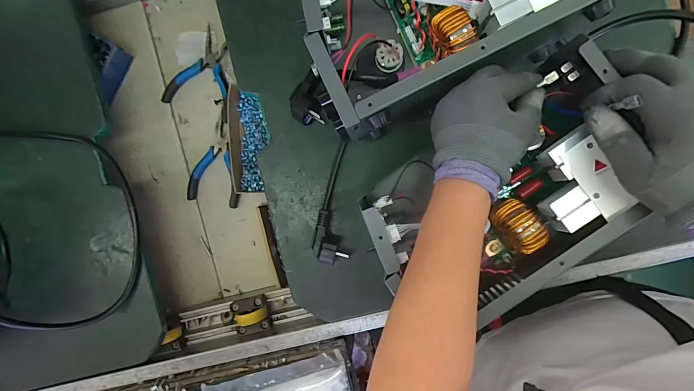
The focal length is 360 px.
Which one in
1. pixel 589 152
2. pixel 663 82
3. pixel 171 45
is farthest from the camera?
pixel 171 45

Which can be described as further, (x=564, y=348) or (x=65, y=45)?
(x=65, y=45)

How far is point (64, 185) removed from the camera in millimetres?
524

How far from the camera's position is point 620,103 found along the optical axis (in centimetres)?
29.4

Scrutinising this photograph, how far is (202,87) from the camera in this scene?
587 mm

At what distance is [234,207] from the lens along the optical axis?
1.930 ft

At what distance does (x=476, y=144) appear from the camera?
31.5 cm

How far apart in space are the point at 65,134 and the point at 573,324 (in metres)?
0.673

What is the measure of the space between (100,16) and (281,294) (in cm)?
52.3

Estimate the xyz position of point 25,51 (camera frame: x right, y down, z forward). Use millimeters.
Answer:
(-463, -208, 520)

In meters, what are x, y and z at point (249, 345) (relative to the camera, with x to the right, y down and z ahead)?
(-0.139, 0.215, 0.516)

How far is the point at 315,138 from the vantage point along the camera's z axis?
19.37 inches

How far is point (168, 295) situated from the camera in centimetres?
59.0

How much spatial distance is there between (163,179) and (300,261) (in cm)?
28.8

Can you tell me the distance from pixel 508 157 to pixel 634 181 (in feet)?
0.314

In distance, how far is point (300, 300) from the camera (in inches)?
20.13

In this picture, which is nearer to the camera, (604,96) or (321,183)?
(604,96)

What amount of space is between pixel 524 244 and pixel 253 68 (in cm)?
40.1

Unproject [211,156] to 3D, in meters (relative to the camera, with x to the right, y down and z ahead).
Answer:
(-0.220, -0.063, 0.584)

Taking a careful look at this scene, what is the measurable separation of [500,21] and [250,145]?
396 mm

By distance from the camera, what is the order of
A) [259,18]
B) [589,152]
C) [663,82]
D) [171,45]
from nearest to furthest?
1. [663,82]
2. [589,152]
3. [259,18]
4. [171,45]

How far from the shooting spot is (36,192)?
20.82 inches

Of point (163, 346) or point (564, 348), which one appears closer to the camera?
point (564, 348)
